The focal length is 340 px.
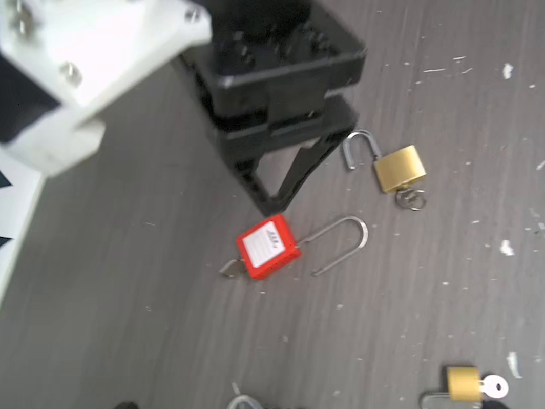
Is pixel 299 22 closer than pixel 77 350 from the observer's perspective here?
Yes

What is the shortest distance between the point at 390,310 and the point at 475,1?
0.867ft

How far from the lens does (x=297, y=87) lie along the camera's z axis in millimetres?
133

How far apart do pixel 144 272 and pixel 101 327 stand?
71mm

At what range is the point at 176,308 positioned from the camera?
340 millimetres

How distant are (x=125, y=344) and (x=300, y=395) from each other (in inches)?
7.47

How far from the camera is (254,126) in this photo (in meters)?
0.139

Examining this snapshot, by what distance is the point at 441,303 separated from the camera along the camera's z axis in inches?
9.65

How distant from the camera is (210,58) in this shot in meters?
0.129

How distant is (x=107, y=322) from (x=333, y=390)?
0.246m

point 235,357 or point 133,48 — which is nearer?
point 133,48

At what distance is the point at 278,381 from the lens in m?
0.281

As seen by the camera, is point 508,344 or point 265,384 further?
point 265,384

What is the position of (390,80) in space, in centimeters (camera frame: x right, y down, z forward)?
(10.9, -10.5, 31.1)

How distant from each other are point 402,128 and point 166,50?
0.222 m

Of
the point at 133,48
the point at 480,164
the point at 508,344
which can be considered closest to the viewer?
the point at 133,48

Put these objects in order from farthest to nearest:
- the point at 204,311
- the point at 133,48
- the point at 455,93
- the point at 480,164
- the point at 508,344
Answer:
the point at 204,311 > the point at 455,93 > the point at 480,164 > the point at 508,344 > the point at 133,48

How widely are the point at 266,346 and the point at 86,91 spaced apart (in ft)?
0.749

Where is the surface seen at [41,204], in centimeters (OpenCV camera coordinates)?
(-28.5, 0.2, 46.3)

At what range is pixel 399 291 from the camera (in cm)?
26.0

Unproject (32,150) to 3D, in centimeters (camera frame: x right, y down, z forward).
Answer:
(-9.0, -1.9, 14.2)

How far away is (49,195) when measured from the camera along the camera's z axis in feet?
1.514

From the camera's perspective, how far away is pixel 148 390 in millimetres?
330
